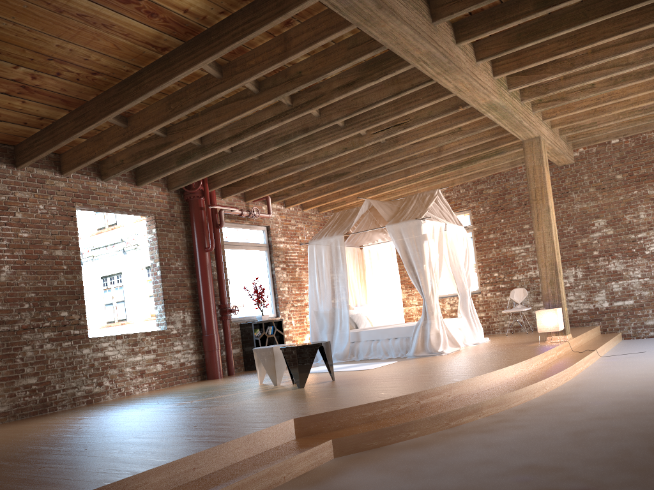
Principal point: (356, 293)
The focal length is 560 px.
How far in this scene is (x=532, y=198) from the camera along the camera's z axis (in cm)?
864

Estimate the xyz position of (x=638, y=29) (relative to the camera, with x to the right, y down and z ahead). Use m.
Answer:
(2.97, -2.79, 5.92)

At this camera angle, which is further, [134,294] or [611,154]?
[134,294]

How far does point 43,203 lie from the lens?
23.9 ft

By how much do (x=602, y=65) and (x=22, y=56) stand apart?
657 centimetres

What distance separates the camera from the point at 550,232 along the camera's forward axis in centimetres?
851

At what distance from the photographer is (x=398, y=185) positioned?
1142cm

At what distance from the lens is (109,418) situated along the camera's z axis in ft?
19.1

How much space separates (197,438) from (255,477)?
0.78 metres

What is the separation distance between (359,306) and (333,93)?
5.15 metres

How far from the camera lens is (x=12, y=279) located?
685cm

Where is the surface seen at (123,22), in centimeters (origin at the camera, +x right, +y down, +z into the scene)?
(-202, -236, 489)

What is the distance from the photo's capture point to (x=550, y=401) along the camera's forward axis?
5497 millimetres

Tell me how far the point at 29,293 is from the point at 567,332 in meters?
7.43

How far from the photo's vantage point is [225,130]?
7.52 meters

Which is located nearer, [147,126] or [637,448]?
[637,448]

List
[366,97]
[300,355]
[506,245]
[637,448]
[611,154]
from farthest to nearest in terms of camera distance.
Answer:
[506,245] → [611,154] → [366,97] → [300,355] → [637,448]

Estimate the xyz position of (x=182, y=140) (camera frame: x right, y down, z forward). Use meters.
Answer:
(-2.19, -1.94, 7.12)

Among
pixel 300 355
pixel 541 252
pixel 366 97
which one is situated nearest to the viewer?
pixel 300 355

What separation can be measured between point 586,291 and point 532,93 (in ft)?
14.9

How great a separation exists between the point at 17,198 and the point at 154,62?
2.86 metres

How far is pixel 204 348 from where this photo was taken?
908 centimetres

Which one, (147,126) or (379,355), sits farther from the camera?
(379,355)
